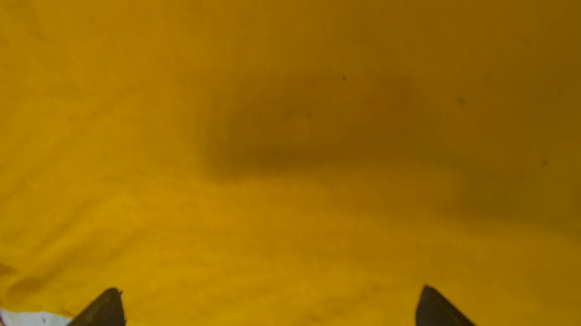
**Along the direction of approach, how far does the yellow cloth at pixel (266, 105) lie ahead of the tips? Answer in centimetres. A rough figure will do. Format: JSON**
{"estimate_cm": 5}

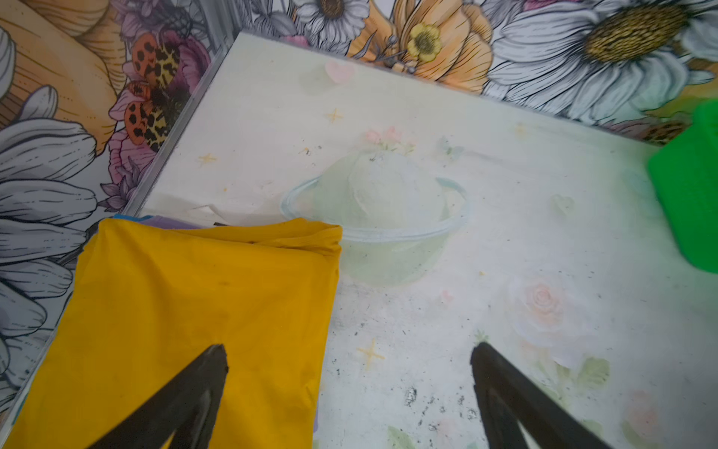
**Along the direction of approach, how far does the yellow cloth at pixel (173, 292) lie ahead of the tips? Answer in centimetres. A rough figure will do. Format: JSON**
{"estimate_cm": 12}

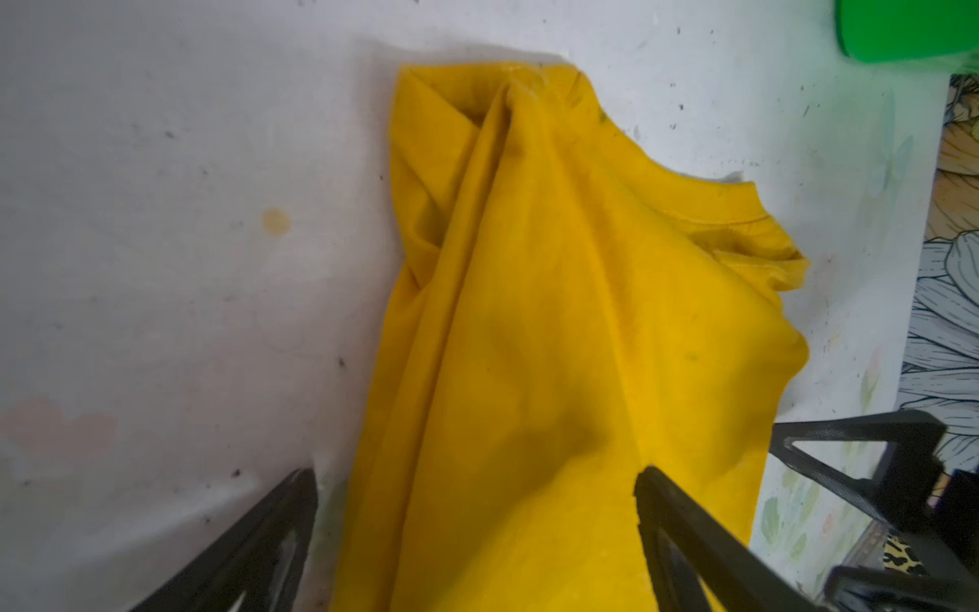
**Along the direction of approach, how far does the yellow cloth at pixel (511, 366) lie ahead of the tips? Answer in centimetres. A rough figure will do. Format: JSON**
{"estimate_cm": 2}

